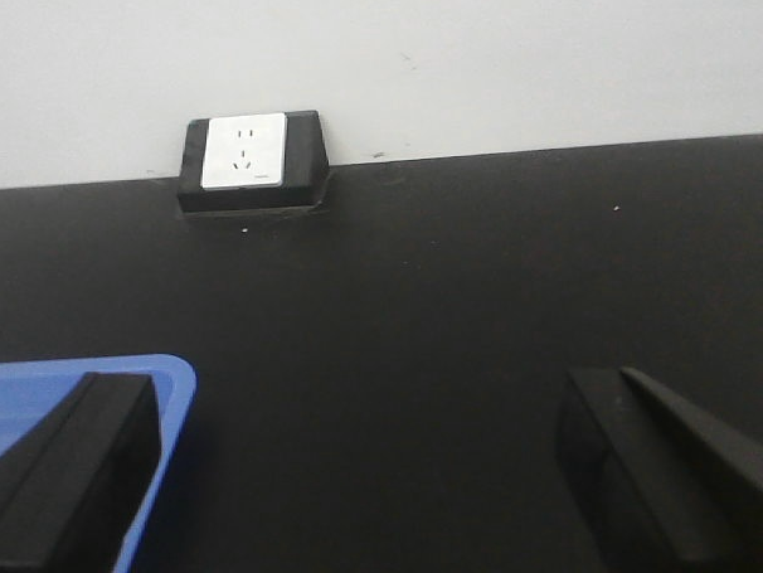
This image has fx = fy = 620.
[INFO] L/R of the blue tray w.r.t. gripper: left
[INFO] end effector to the blue tray axial (cm): 26.5
